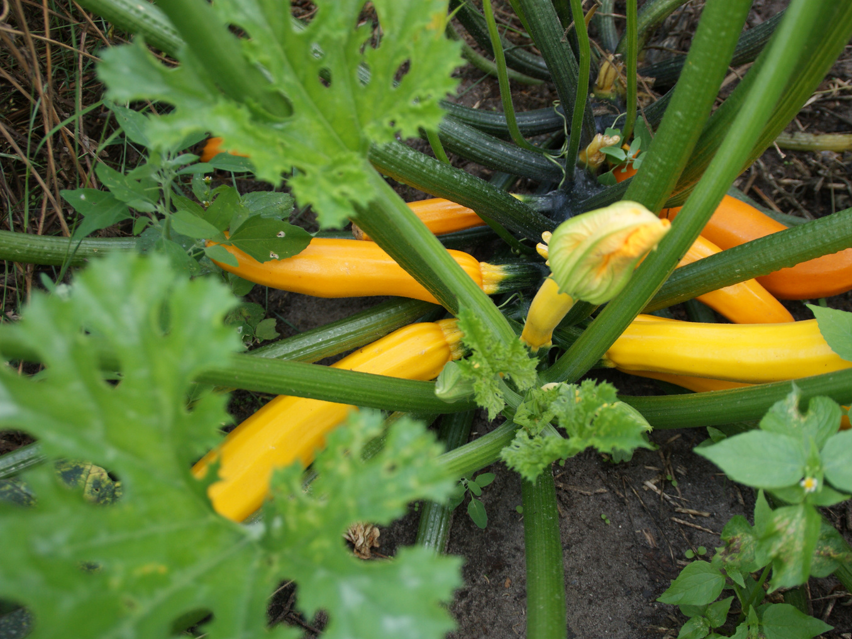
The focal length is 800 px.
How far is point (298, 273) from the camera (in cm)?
52.0
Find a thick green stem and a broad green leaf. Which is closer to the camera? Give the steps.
Thick green stem: pixel (346, 331), depth ≈ 53.2 cm
Broad green leaf: pixel (579, 422), depth ≈ 38.8 cm
Depths: 38.8 < 53.2
Answer: broad green leaf
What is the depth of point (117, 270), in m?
0.291
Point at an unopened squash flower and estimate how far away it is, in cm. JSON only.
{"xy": [590, 263], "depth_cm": 36.2}
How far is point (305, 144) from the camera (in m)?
0.346
